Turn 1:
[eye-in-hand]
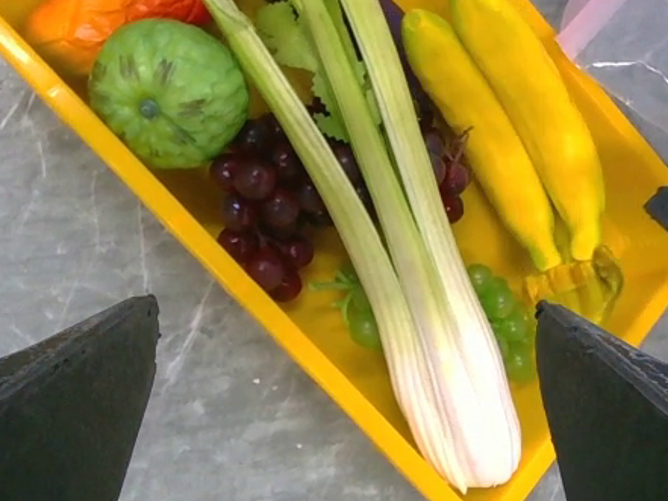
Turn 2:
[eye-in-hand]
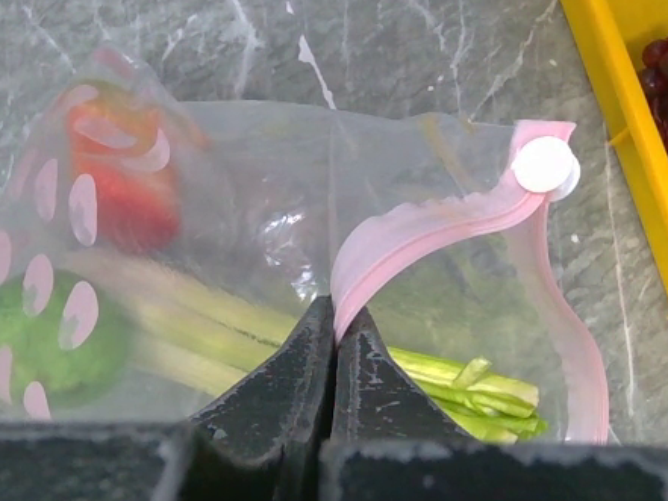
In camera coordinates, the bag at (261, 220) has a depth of 42.4 centimetres.
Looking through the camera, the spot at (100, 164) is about 40.5 centimetres away.
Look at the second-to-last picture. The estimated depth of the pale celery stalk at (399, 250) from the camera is 31.9 centimetres.
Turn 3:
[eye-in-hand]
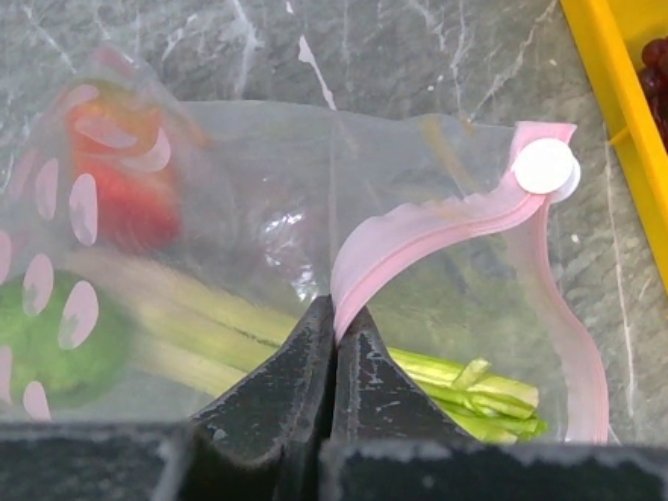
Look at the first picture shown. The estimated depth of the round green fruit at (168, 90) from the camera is 29.6 centimetres.
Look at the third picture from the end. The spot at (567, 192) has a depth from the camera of 36.7 centimetres.
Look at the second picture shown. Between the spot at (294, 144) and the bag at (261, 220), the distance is 5.8 centimetres.
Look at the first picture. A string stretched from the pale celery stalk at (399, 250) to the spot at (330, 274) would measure 7.6 centimetres.
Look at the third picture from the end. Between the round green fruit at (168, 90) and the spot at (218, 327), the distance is 13.8 centimetres.
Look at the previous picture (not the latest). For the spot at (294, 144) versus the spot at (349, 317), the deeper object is the spot at (294, 144).
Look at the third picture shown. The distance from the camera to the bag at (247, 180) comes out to 43.3 centimetres.
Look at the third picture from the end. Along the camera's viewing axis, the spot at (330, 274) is 38.6 centimetres out.
